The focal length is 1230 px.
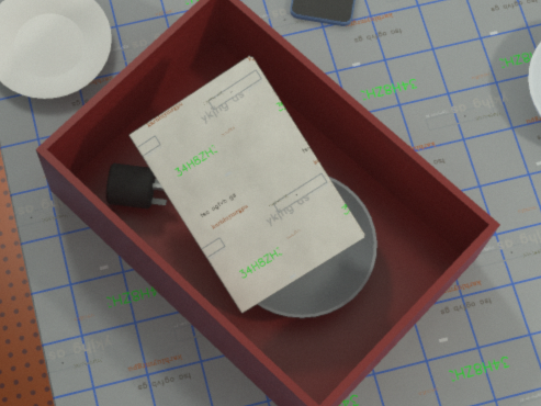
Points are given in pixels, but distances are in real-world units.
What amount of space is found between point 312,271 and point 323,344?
0.077 metres

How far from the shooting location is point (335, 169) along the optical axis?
1.336m

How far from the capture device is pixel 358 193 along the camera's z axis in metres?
1.328

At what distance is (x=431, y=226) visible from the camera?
1313 millimetres

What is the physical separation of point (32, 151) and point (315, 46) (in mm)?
337

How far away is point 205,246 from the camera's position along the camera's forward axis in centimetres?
122.0

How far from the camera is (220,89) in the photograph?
3.961 feet

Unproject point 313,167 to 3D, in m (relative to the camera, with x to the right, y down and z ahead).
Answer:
(0.042, -0.035, 1.204)

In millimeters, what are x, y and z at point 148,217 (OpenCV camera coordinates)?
(-130, 16, 1308)

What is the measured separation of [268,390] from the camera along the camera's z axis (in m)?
1.223

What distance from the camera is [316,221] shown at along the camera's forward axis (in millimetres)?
1207

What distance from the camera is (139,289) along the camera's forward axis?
1.285 metres

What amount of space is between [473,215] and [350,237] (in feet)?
0.402

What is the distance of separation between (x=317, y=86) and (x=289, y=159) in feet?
0.328
